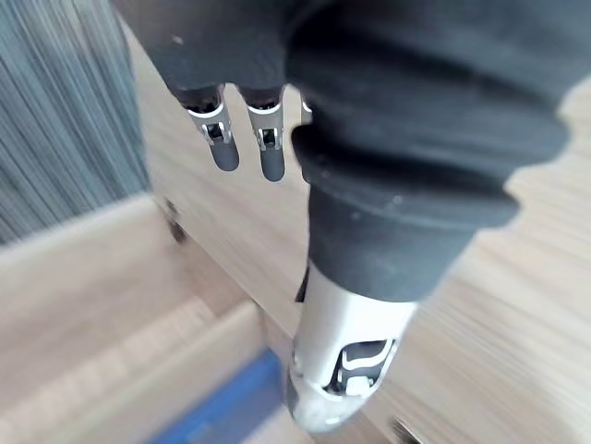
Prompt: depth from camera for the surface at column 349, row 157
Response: 51 millimetres, roughly.

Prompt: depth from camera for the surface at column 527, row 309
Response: 163 millimetres, roughly.

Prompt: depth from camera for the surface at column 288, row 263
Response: 336 millimetres, roughly.

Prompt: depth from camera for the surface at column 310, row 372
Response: 105 millimetres, roughly.

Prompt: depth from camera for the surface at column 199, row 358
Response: 384 millimetres, roughly.

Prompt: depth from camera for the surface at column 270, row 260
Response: 366 millimetres, roughly.

